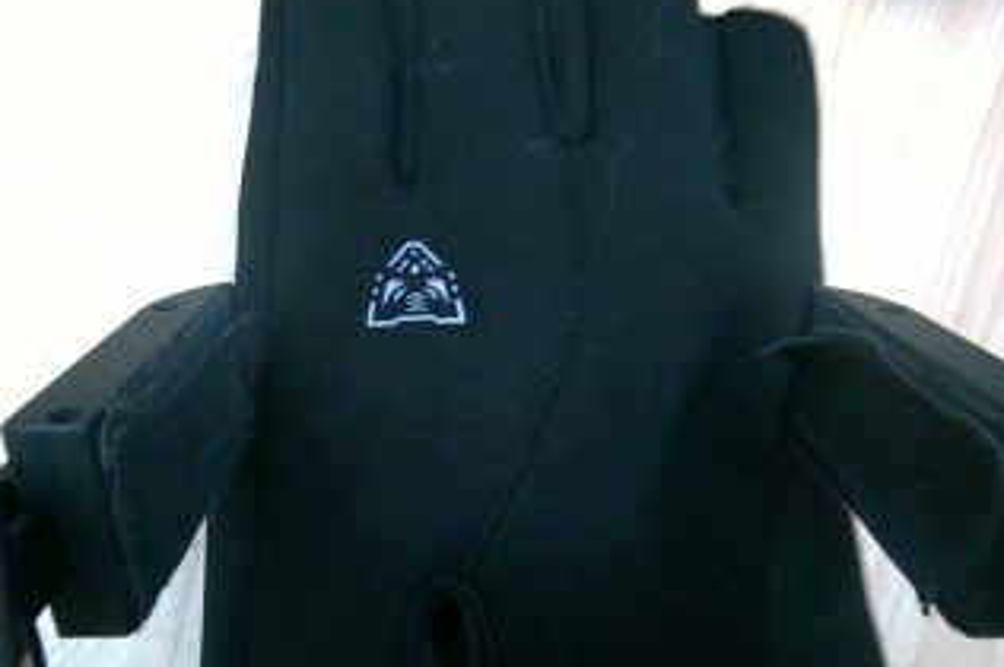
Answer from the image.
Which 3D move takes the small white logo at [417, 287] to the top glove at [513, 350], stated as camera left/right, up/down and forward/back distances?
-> Right: 1.6 centimetres; down: 1.1 centimetres; back: 0.3 centimetres.
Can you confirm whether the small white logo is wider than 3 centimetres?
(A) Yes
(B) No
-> (B)
